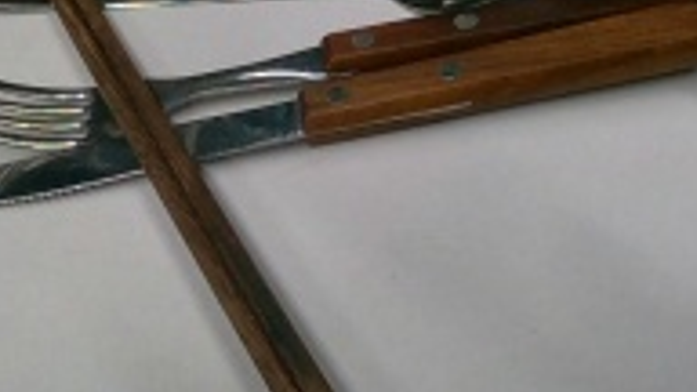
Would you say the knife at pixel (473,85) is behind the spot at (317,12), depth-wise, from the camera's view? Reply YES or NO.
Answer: NO
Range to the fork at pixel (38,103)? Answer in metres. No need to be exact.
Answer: 0.21m
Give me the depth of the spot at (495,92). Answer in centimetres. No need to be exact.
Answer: 19cm
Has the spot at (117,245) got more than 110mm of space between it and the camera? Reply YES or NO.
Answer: YES
